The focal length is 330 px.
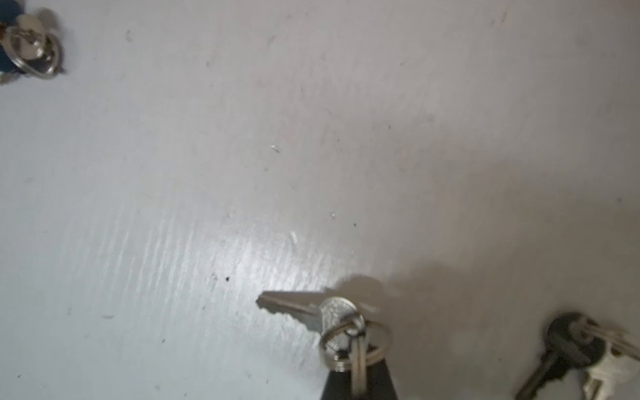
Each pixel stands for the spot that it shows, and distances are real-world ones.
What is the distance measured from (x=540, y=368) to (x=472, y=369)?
19 millimetres

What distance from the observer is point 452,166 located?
3.62 inches

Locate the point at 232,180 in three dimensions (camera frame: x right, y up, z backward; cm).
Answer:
(-2.8, 0.6, -11.3)

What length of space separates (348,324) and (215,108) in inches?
3.08

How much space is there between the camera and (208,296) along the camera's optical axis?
122mm

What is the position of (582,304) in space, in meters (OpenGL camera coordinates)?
(0.075, -0.028, -0.087)

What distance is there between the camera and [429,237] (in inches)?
3.82

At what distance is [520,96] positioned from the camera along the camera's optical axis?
84 millimetres

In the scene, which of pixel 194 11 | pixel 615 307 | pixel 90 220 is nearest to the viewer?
pixel 615 307

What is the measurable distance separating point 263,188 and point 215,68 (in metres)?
0.04

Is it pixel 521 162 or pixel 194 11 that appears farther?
pixel 194 11

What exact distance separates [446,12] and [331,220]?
0.07 metres

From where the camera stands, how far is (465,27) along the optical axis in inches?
3.36

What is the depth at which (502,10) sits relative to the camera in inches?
3.24

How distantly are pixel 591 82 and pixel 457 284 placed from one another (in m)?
0.06

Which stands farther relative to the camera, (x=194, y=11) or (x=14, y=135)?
(x=14, y=135)

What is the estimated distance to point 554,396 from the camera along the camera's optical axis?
9.3 cm

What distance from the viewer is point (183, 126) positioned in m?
0.12

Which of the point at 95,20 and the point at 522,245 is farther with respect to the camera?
the point at 95,20

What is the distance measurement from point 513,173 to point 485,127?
1.5 centimetres

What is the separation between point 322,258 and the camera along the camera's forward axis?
0.354 feet

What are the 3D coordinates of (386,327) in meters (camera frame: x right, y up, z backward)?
(0.022, -0.038, -0.105)

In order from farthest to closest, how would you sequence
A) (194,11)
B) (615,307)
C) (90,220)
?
1. (90,220)
2. (194,11)
3. (615,307)
